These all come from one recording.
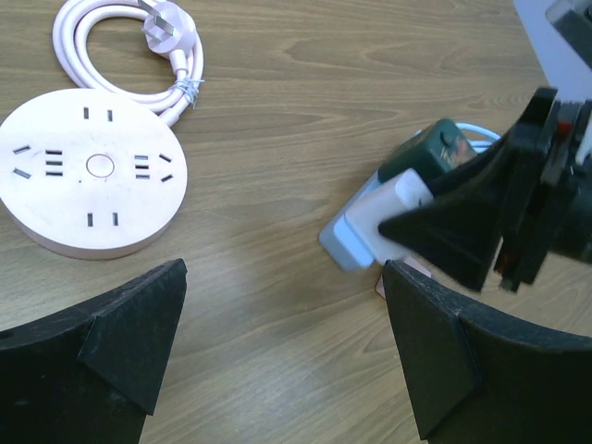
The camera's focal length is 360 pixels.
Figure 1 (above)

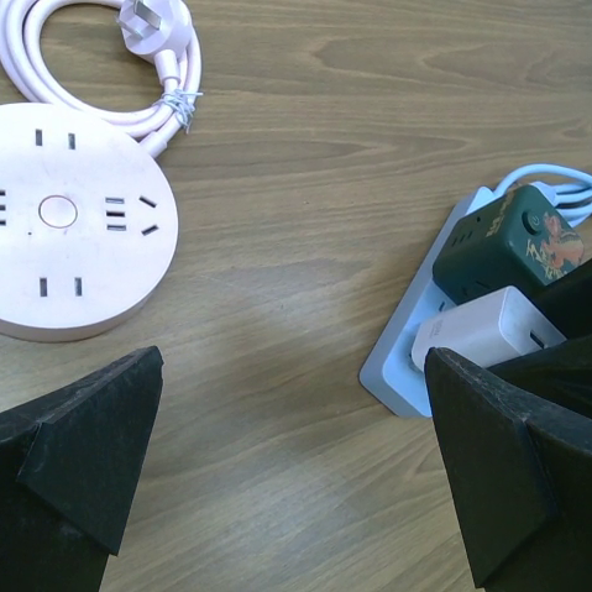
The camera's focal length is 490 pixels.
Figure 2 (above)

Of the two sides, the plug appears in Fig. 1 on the left.
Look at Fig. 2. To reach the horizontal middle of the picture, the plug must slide right.
